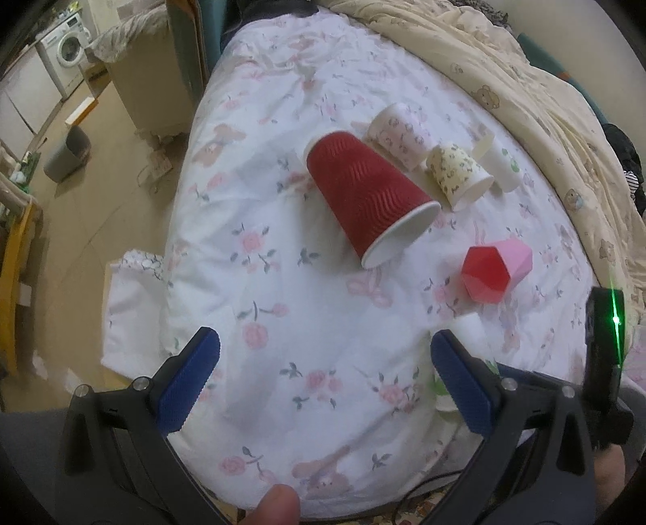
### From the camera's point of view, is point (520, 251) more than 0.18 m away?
yep

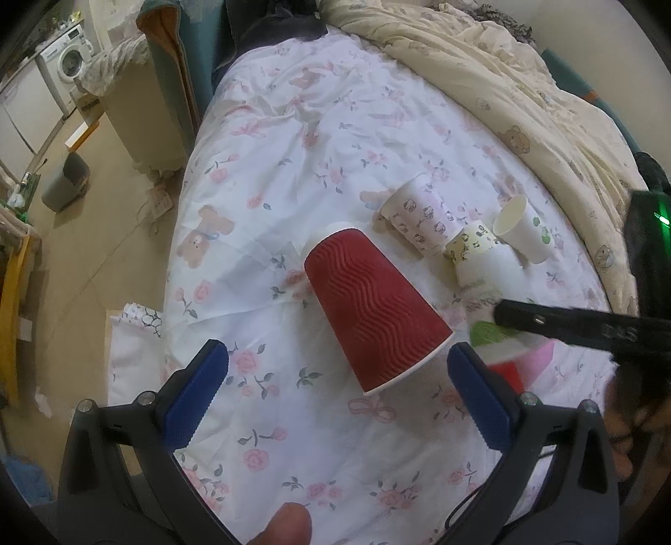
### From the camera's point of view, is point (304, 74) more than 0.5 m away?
nope

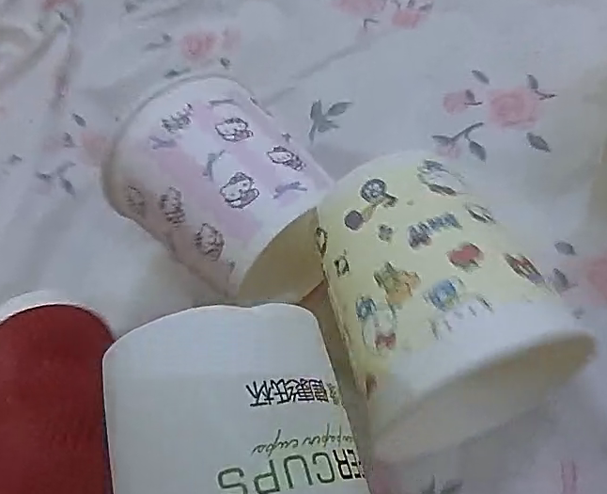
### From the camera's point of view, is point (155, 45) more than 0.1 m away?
yep

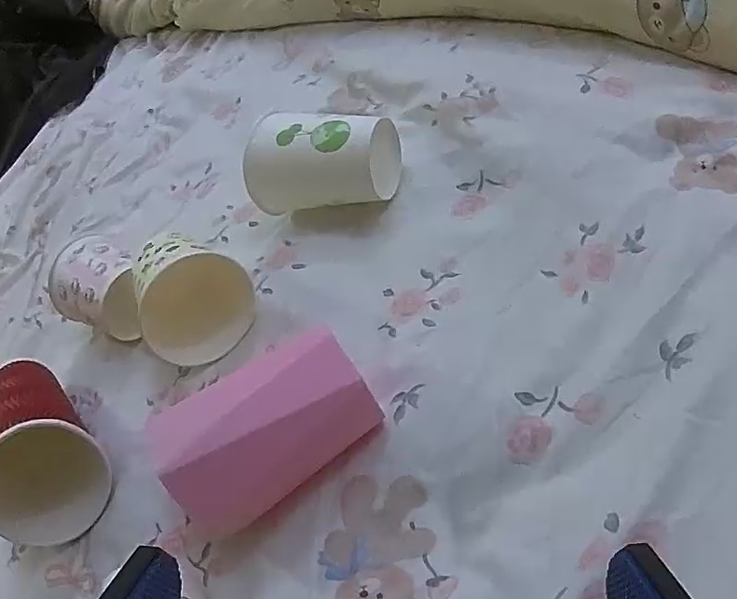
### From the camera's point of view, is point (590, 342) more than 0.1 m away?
yep

